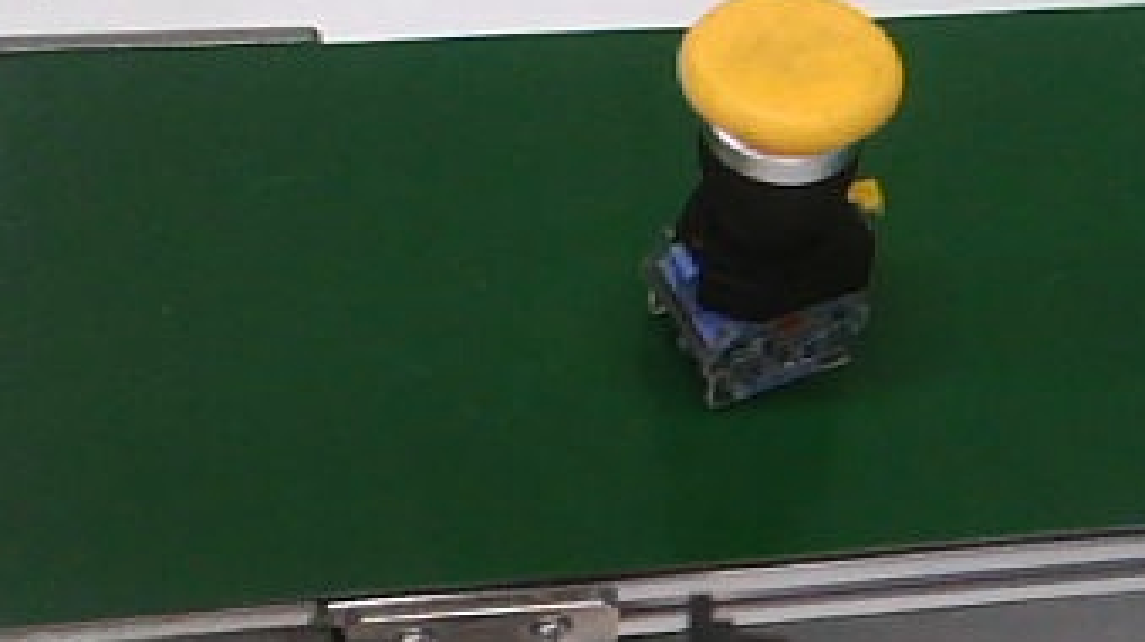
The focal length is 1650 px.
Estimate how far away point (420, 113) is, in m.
0.372
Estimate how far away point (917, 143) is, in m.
0.375
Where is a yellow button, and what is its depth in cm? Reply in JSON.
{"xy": [792, 72], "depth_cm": 27.1}
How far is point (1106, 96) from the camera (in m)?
0.389
